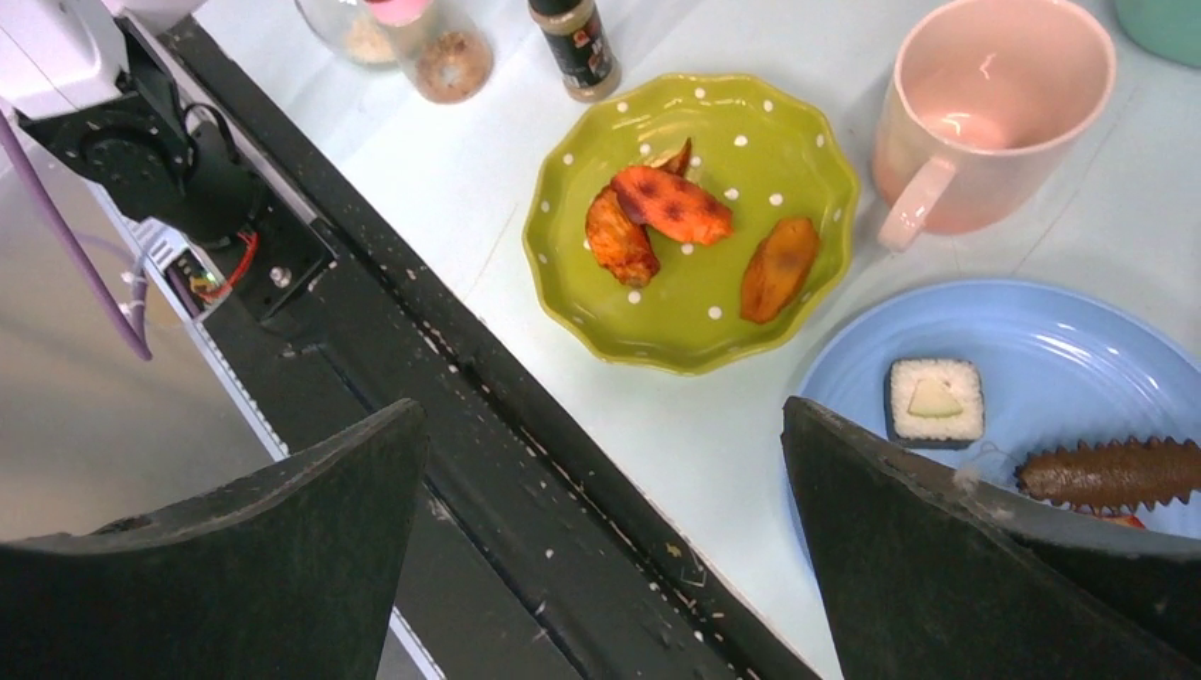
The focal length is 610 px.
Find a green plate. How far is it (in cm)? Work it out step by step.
Location: (773, 166)
Edges: (532, 203), (851, 240)
Size in the image = √((851 − 532)² + (240 − 203)²) = 321 px
True size ≈ 19.0 cm
Distance from the camera = focal length × true size / size in the image = 610 × 19.0 / 321 = 36.1 cm
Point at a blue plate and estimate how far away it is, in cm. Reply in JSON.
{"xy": [1089, 381], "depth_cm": 29.3}
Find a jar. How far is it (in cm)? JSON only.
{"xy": [439, 43], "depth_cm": 40.9}
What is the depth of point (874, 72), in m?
0.378
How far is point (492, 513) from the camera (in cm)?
35.4
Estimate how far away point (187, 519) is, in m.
0.077
